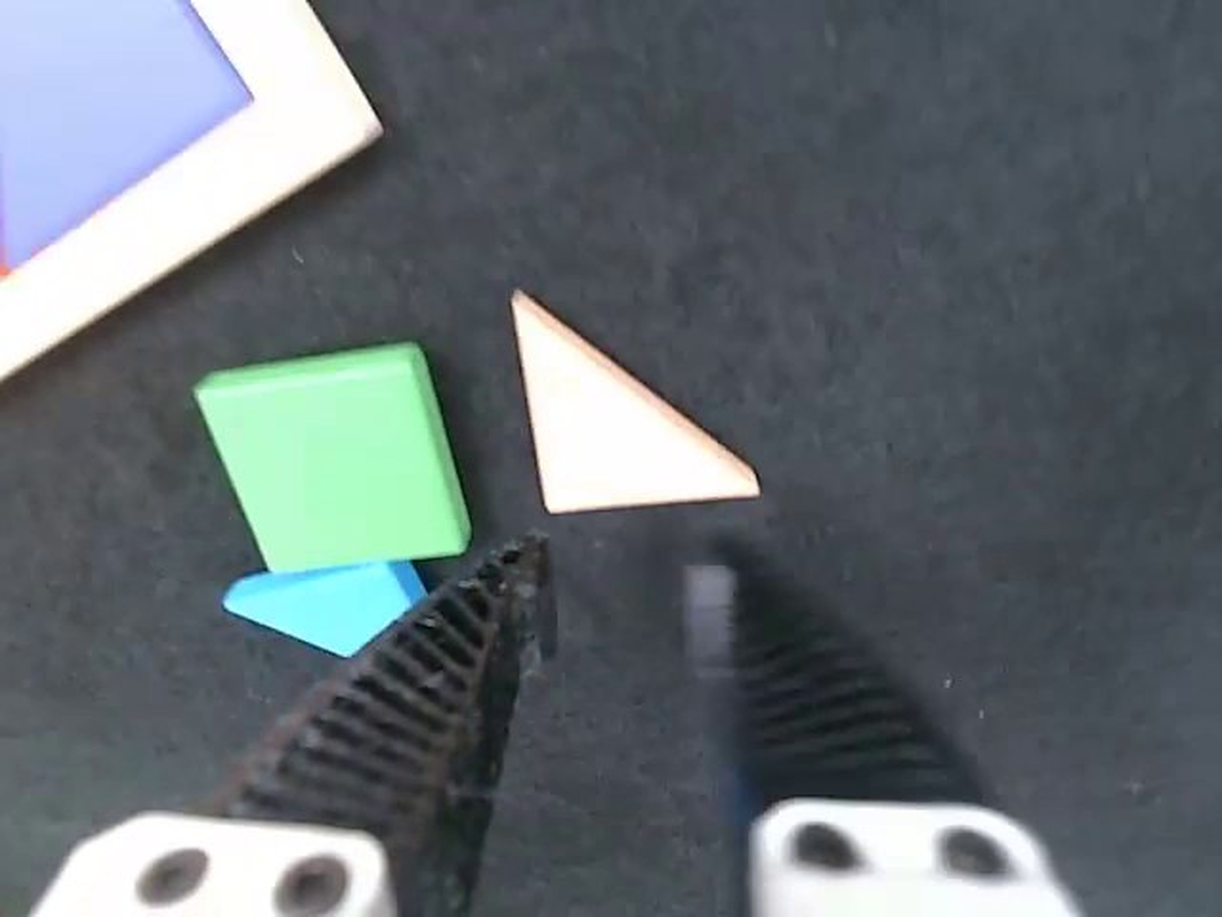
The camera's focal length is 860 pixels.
Operator: Ignore everything else; how wide is the green square? Answer in centimetres.
Robot: 3.6
Operator: depth from camera for the tan triangle at column 613, row 447
Answer in centimetres.
Robot: 14.6
